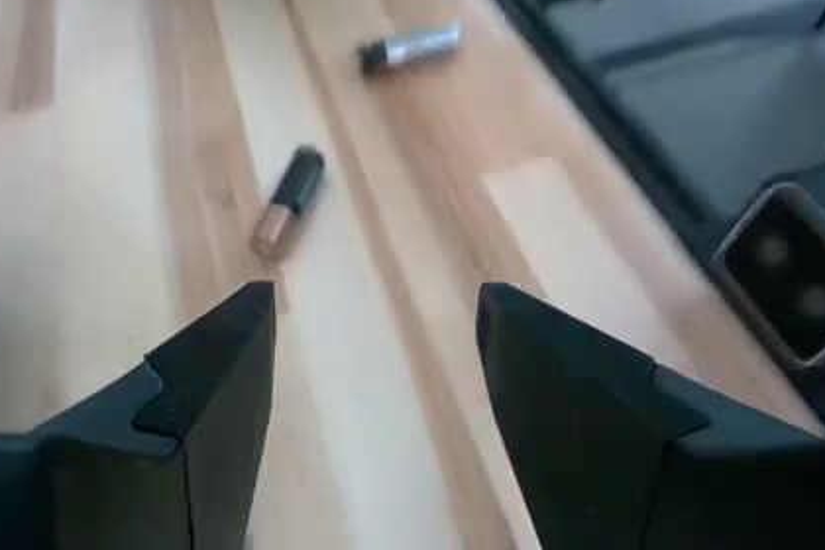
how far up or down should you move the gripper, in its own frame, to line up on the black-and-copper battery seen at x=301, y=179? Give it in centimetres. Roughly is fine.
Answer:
down: 2 centimetres
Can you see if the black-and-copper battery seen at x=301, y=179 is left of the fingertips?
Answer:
yes
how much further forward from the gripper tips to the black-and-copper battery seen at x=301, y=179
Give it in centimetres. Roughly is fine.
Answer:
14 centimetres
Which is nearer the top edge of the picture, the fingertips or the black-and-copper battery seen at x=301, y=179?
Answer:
the black-and-copper battery seen at x=301, y=179
